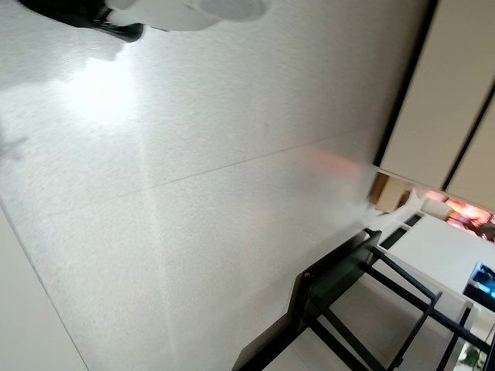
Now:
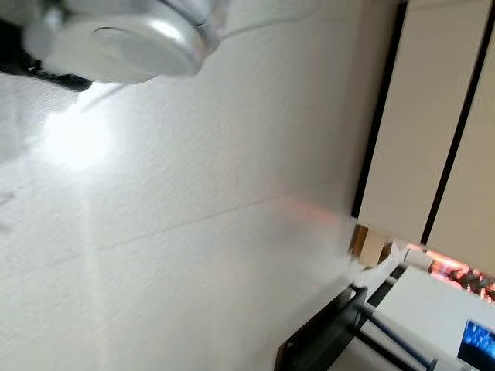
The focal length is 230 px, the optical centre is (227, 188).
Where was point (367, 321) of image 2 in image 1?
[378, 260]
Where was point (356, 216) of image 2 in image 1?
[378, 165]
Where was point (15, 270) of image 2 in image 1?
[95, 200]
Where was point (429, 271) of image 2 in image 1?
[446, 220]
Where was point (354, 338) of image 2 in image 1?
[365, 273]
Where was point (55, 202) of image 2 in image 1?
[119, 145]
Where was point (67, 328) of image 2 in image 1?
[134, 247]
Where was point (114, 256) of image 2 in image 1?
[166, 193]
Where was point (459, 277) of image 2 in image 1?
[475, 226]
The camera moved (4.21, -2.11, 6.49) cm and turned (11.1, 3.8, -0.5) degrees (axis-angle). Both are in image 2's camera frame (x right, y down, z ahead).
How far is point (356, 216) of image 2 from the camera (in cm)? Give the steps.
Same point in image 1: (378, 165)
Lens distortion: small
Corrected for the turn = (378, 165) rotated by (-11.1, -3.8, 0.5) degrees = (357, 211)
Shift in y = 211 - 216 = -5 px, too small to triangulate
Depth ≈ 108.1 cm
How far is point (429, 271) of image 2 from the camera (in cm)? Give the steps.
Same point in image 1: (446, 220)
Lens distortion: small
Corrected for the turn = (446, 220) rotated by (-11.1, -3.8, 0.5) degrees = (427, 266)
Shift in y = 266 - 271 = -5 px, too small to triangulate
Depth ≈ 179.6 cm
